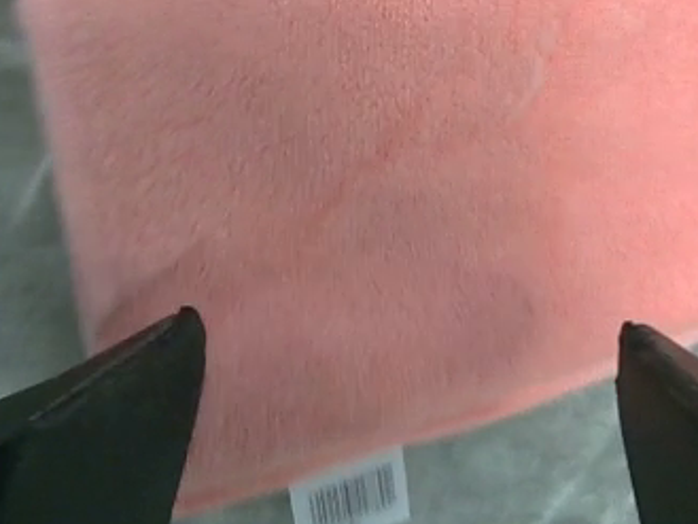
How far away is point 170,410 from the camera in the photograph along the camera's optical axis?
0.138 m

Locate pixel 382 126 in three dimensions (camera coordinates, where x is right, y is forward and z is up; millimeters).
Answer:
(8, 176, 29)

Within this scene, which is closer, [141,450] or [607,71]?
[141,450]

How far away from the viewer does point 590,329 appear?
0.722 feet

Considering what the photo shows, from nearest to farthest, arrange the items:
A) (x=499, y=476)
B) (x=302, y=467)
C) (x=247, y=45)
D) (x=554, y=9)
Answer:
(x=247, y=45)
(x=554, y=9)
(x=302, y=467)
(x=499, y=476)

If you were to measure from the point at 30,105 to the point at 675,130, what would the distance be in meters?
0.150

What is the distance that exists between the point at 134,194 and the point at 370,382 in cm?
7.1

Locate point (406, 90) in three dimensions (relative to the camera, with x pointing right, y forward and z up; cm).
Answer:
(1.2, 17.6, 3.7)

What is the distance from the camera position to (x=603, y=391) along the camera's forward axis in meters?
0.242

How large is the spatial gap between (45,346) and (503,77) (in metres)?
0.112

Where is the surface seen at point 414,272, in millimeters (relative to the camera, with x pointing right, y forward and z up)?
(16, 192, -2)

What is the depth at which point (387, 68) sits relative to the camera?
173 millimetres

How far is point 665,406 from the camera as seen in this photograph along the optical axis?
0.377 feet

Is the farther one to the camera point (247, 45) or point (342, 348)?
point (342, 348)

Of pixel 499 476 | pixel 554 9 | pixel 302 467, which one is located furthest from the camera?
pixel 499 476

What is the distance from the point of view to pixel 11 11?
0.495ft

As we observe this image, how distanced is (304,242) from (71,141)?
5.0cm

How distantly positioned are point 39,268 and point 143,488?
6.0 centimetres

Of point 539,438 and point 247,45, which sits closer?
point 247,45

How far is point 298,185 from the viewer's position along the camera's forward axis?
0.572 ft

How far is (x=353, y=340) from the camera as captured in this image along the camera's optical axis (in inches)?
7.57

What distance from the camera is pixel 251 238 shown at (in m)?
0.175

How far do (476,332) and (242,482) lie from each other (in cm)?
6.6
